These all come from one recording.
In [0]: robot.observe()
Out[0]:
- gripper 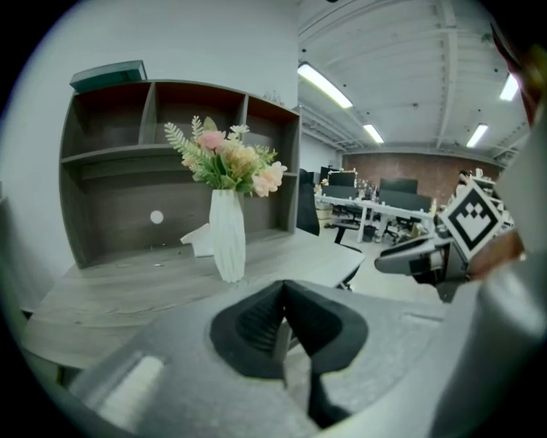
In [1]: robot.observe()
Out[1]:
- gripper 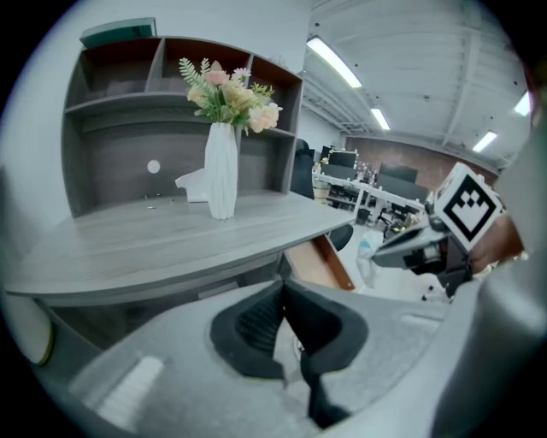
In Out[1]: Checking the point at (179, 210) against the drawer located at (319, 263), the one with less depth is the point at (179, 210).
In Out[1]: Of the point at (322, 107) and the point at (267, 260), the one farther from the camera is the point at (322, 107).
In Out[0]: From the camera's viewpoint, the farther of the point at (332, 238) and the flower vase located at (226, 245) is the point at (332, 238).
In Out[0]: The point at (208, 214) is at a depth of 0.490 m.
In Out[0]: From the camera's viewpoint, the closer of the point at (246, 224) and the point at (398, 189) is the point at (246, 224).
